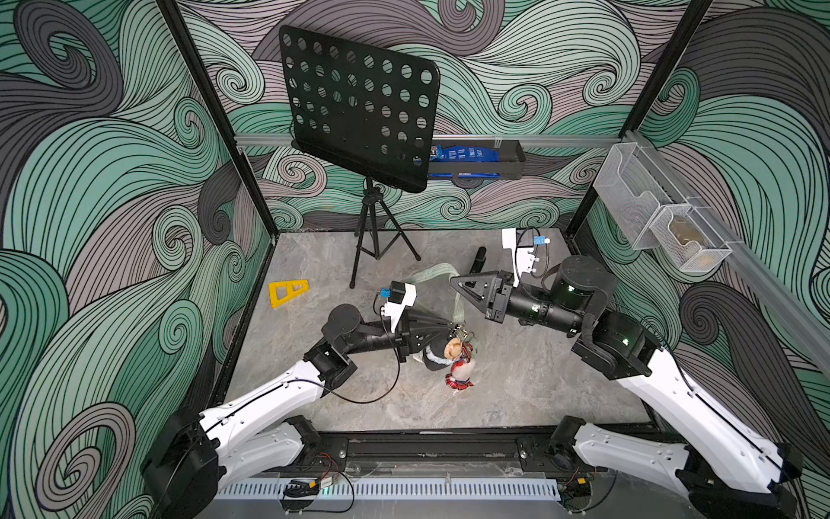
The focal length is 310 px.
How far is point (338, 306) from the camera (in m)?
0.556
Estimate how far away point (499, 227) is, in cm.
125.8
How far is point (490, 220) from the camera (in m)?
1.236
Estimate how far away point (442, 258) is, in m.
1.147
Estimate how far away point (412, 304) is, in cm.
56.5
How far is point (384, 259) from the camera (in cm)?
113.9
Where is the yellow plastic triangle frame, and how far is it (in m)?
(283, 292), 1.037 m
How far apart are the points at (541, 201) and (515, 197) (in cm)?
10.6
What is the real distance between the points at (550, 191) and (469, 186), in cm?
30.0
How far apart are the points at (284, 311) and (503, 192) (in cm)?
85.9
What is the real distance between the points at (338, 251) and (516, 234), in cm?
81.0
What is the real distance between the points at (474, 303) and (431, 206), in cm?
72.7
